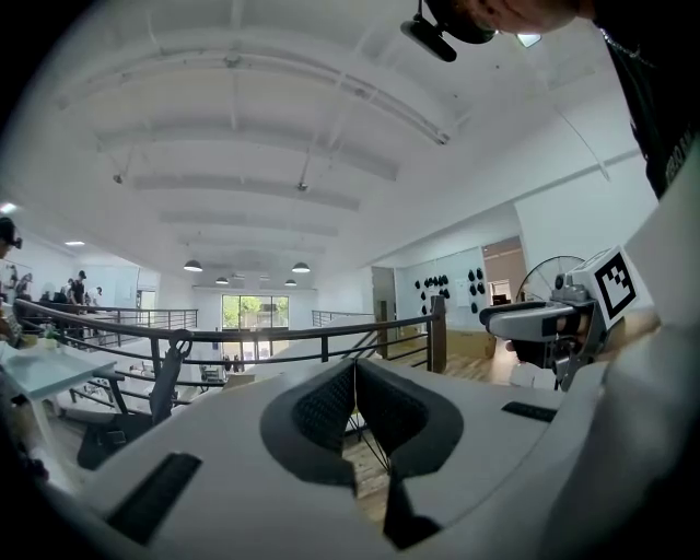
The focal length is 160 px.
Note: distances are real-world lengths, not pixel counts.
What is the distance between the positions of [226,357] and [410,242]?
358.78 inches

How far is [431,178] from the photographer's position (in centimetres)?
217.4

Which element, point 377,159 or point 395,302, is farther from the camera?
point 395,302

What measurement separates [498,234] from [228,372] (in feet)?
35.588

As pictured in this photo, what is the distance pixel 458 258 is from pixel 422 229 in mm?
1847

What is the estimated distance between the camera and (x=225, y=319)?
586.5 centimetres

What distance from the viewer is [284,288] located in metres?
6.683

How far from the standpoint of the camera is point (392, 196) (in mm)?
2994

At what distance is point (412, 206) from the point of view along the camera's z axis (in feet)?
8.471

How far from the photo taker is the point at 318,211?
13.790ft

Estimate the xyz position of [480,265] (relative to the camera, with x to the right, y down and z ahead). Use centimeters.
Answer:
(283.1, -30.9, 309.8)

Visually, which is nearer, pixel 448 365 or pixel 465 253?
pixel 448 365

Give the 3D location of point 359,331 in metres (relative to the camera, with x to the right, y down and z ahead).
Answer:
(0.067, 0.493, 1.496)

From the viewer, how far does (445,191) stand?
6.578 ft

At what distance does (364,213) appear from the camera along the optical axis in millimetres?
3873

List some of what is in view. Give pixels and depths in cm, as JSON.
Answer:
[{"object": "black railing", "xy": [273, 333], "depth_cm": 116.7}]

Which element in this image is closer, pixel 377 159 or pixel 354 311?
pixel 377 159

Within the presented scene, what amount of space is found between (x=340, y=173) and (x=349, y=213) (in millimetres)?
1529
